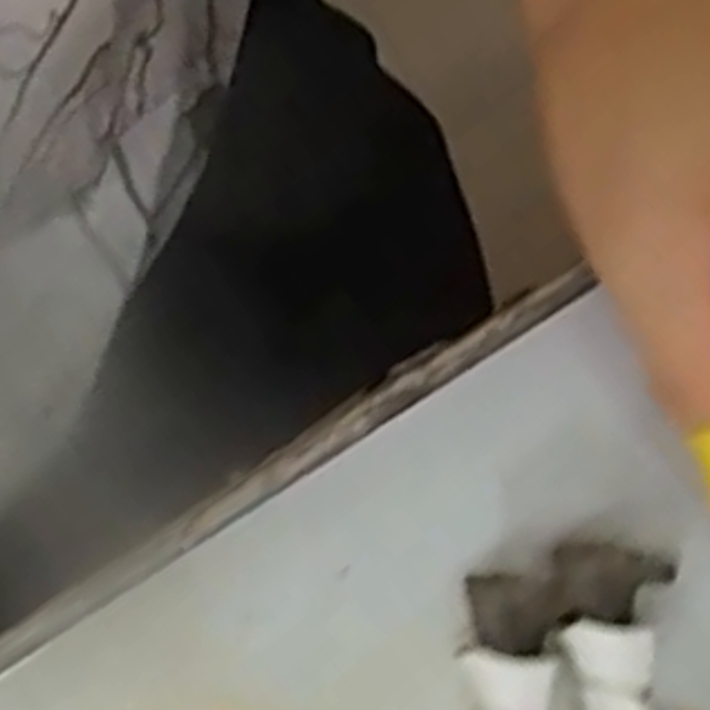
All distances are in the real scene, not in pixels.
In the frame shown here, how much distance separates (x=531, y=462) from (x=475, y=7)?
1.405 ft

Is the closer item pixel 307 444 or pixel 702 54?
pixel 702 54

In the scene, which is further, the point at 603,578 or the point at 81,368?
the point at 81,368

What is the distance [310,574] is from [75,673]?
50 millimetres

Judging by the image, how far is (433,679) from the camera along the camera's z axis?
0.27m

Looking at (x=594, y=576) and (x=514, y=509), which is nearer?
(x=594, y=576)

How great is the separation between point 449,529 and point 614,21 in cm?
10.7

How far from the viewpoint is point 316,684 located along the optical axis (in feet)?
0.88

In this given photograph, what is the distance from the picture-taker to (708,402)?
246mm

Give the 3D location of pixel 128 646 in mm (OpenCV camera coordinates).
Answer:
(-45, 58, 270)

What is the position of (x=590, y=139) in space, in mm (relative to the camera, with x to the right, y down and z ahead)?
(44, -40, 248)

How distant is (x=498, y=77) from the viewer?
2.191ft

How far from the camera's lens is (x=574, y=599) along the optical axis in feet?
0.82

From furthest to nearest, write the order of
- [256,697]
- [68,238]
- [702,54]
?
1. [68,238]
2. [256,697]
3. [702,54]

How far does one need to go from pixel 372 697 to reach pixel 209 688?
3.2 centimetres

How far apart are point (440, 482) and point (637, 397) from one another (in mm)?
45

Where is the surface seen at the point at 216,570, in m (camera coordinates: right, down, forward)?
(-0.028, 0.044, 0.276)

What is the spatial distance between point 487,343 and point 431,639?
2.54 inches

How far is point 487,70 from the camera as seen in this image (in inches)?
26.54

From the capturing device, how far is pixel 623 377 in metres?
0.28

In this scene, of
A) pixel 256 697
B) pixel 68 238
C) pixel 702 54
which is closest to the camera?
pixel 702 54

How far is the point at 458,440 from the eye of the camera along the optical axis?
282mm

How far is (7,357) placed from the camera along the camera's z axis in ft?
1.10
